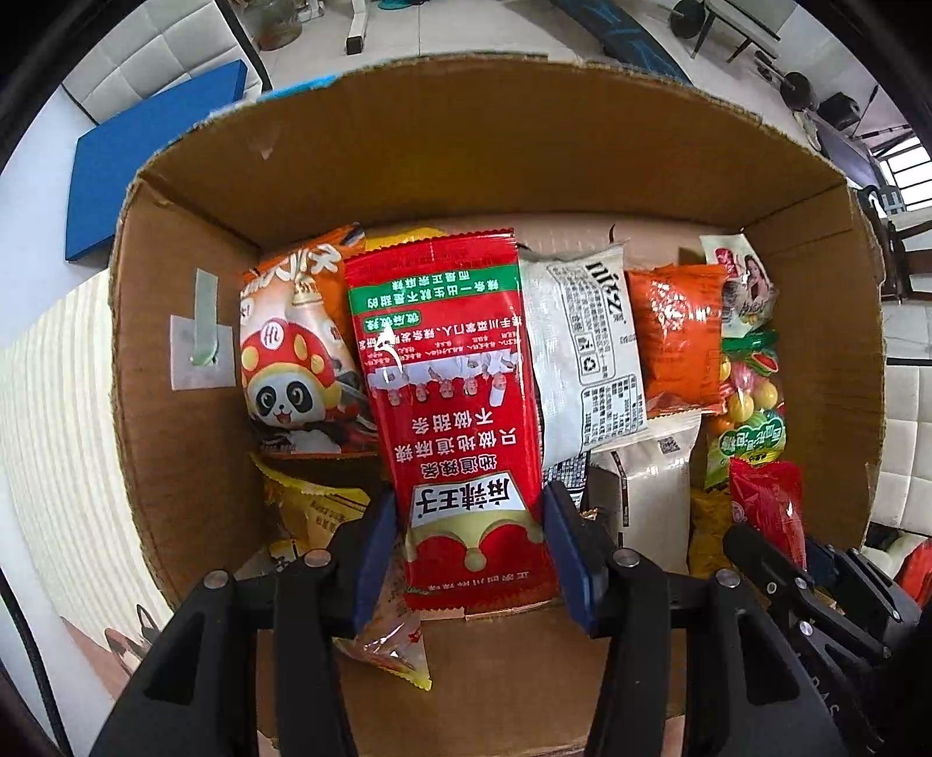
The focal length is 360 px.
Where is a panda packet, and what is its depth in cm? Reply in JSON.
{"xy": [302, 382], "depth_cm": 13.0}
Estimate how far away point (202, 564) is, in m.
0.100
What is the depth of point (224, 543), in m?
0.116
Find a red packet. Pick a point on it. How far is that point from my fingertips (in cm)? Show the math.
Where the fingertips would meet: pixel (467, 486), depth ≈ 13.1 cm
Red packet: pixel (438, 314), depth ≈ 11.5 cm
Forward = object depth - fingertip depth = 11.5 - 13.1 = -1.6 cm
Right of the fingertips ≈ -0.9 cm
Down from the fingertips ≈ -6.1 cm
Distance = sqrt(forward^2 + right^2 + down^2) = sqrt((-1.6)^2 + (-0.9)^2 + (-6.1)^2) = 6.4 cm
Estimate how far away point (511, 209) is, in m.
0.166
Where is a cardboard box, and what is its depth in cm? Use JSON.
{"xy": [571, 151], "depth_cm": 11.5}
